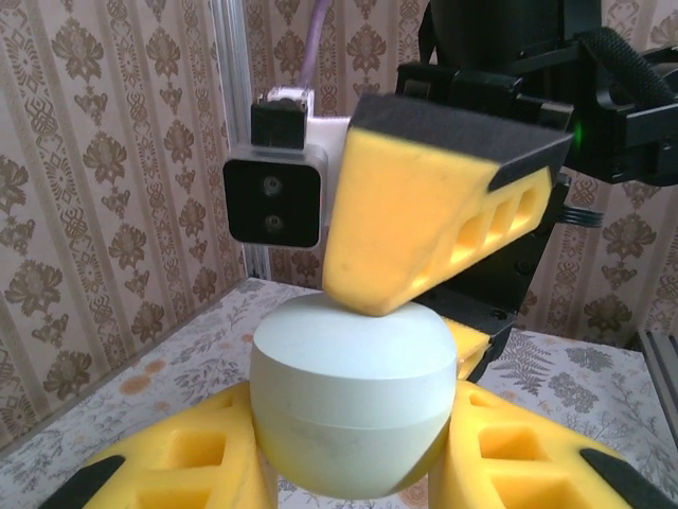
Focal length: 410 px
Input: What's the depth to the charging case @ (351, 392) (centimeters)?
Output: 6.2 centimeters
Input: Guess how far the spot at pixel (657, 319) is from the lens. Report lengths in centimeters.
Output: 64.3 centimeters
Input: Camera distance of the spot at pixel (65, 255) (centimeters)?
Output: 54.5 centimeters
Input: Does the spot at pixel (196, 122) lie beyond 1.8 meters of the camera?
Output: nope
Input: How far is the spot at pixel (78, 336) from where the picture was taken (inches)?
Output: 22.8 inches
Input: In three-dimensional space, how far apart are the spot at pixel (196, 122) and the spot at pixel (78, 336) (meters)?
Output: 0.396 meters
